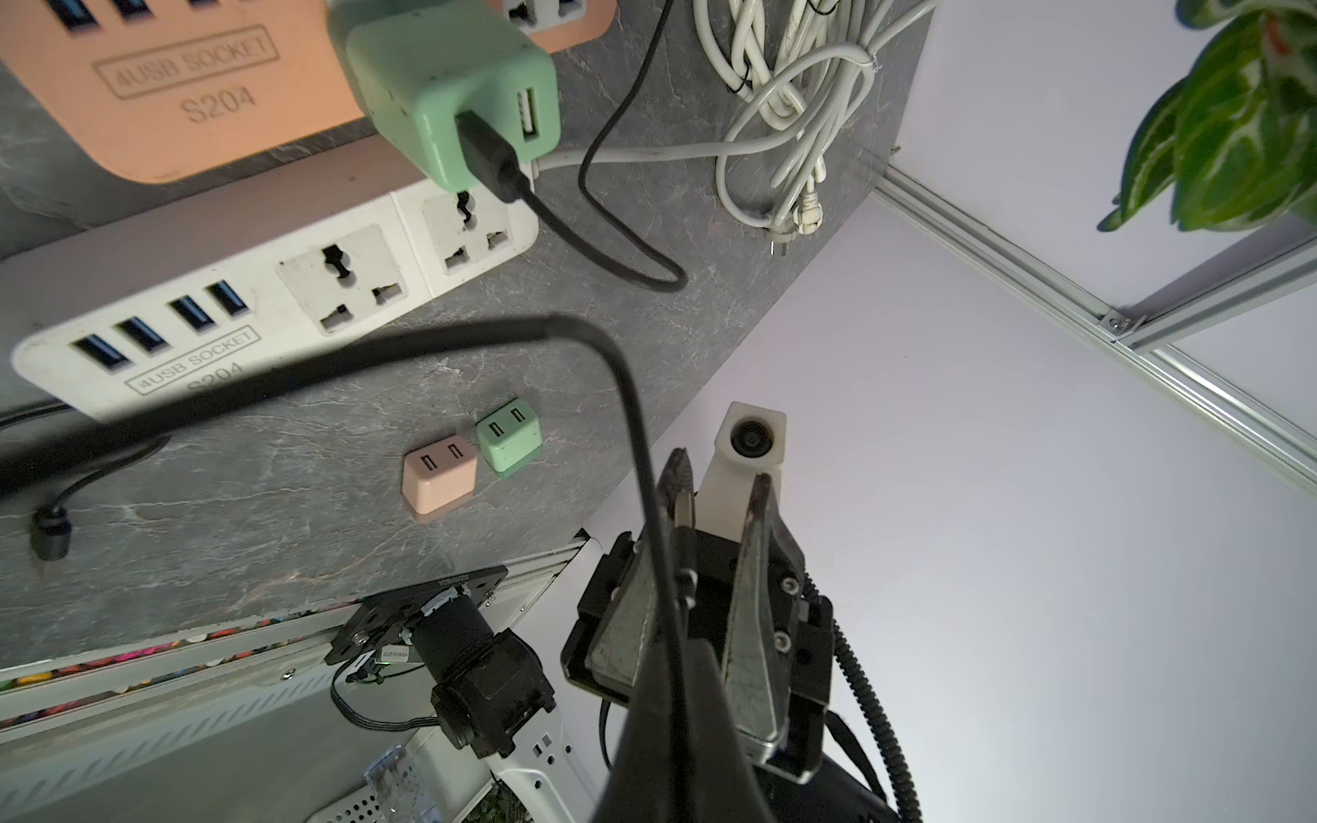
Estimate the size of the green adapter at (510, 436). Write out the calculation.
Real size ≈ 4.6 cm
Opposite edges: (495, 412), (528, 463)
Size in the image = sqrt((528 - 495)^2 + (463 - 412)^2) = 61 px
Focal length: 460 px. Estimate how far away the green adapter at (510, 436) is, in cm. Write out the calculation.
Depth = focal length * real size / size in the image = 460 * 4.6 / 61 = 34.7 cm
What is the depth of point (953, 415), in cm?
66.4
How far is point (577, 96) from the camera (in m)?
0.220
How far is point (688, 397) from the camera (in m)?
0.668
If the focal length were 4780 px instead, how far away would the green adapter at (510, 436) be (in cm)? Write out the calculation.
Depth = focal length * real size / size in the image = 4780 * 4.6 / 61 = 360.5 cm
